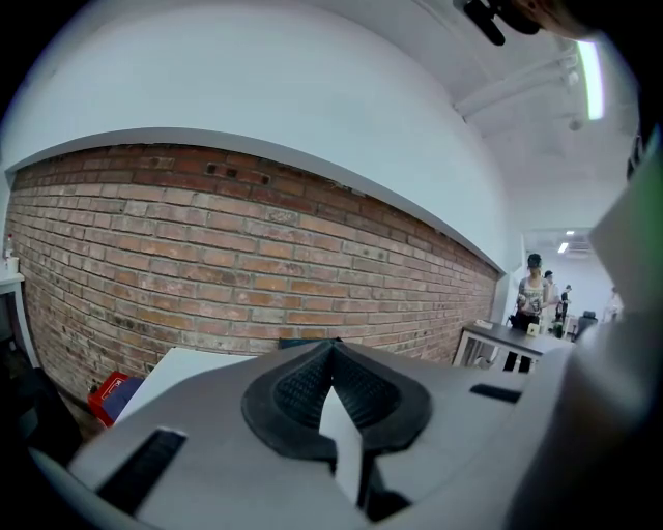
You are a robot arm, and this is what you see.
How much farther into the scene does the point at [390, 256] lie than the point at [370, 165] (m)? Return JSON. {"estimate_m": 0.236}
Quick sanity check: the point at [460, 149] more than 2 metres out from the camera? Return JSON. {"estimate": false}
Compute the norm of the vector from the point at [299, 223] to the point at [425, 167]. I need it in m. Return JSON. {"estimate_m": 0.662}
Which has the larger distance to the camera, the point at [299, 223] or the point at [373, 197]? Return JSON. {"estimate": "point at [373, 197]"}
